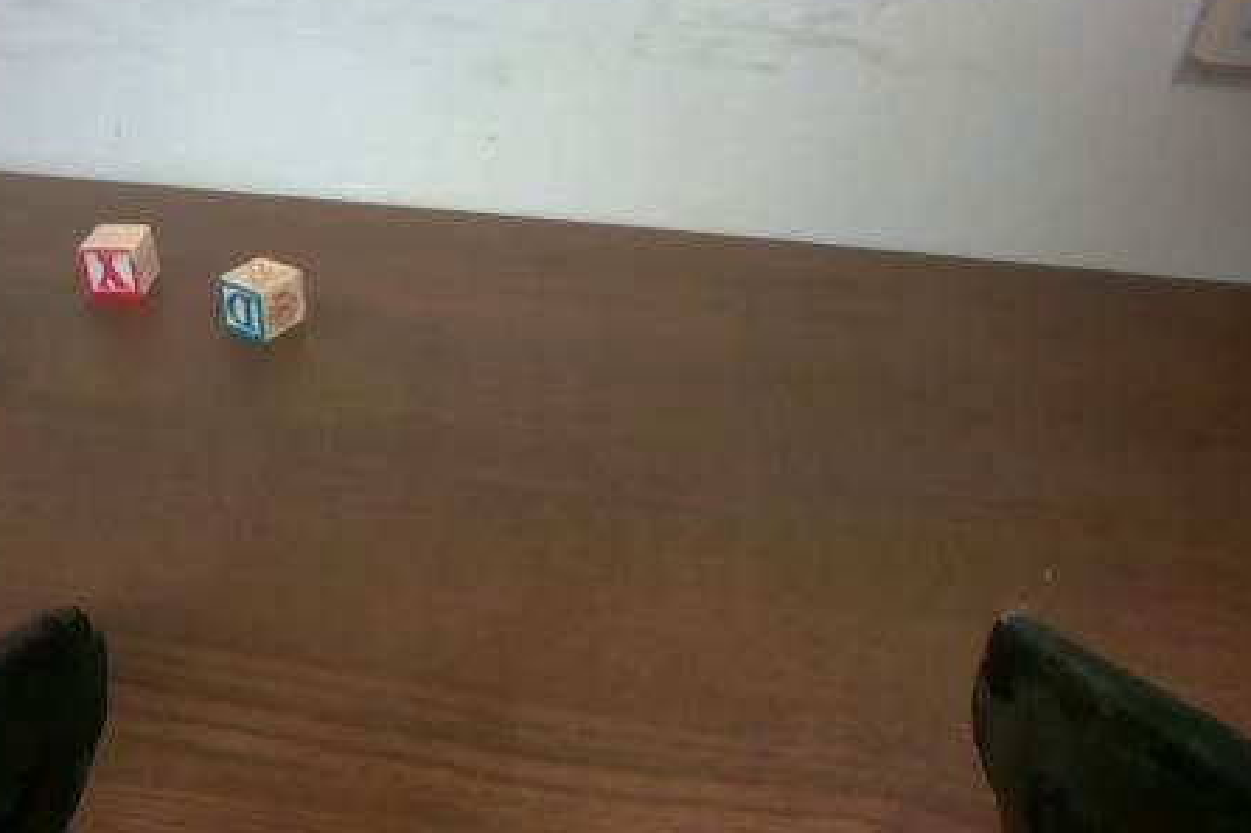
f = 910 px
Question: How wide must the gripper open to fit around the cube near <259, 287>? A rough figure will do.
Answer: 0.04 m

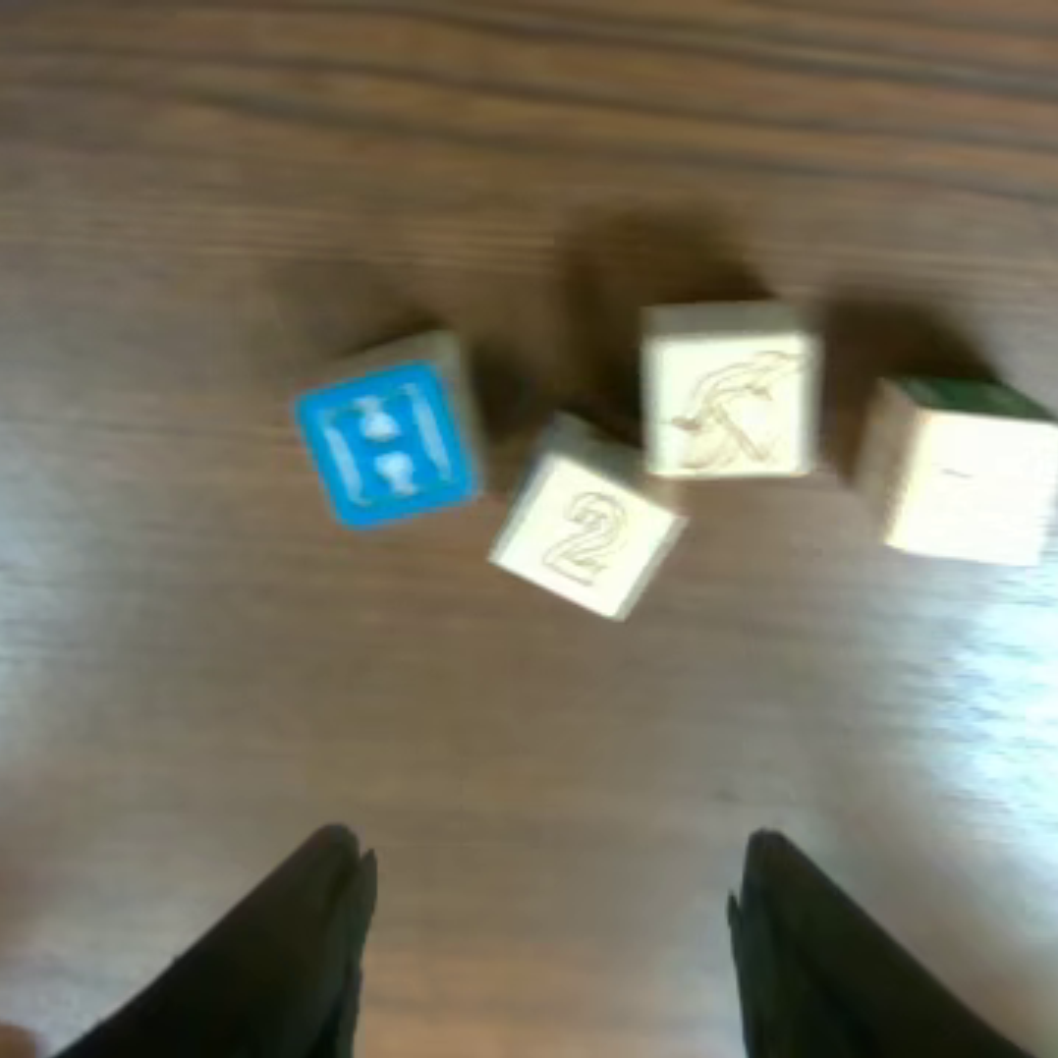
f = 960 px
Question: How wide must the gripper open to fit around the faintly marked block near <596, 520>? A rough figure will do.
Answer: 0.03 m

